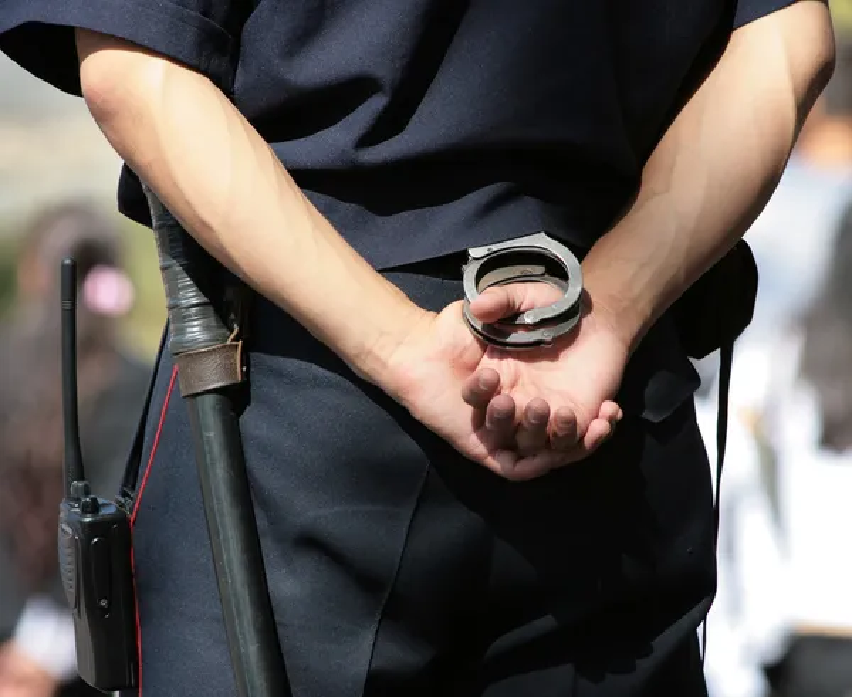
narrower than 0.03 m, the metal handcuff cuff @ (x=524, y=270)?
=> nope
